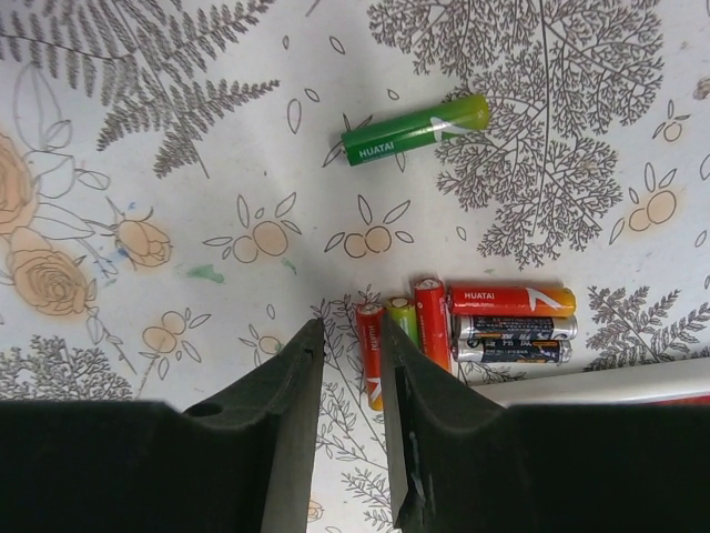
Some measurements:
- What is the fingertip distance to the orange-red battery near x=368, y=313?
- 9 mm in a straight line.
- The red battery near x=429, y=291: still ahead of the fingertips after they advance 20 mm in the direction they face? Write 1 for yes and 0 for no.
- 0
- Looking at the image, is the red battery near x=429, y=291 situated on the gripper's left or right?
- Right.
